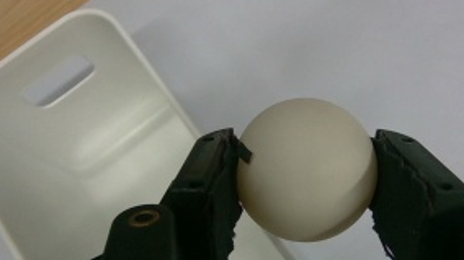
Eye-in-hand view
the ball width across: 39 mm
